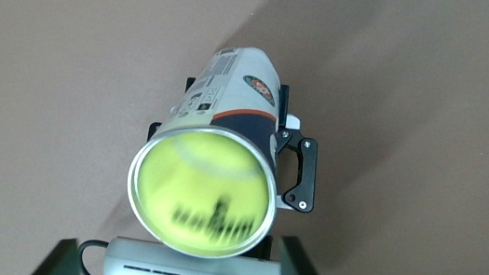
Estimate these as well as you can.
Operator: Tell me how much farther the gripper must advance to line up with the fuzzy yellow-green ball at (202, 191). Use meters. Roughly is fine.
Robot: 0.03m
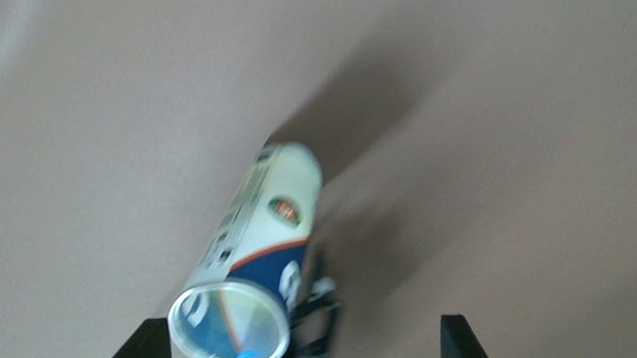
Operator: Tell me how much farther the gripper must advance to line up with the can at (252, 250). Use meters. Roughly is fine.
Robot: 0.14m
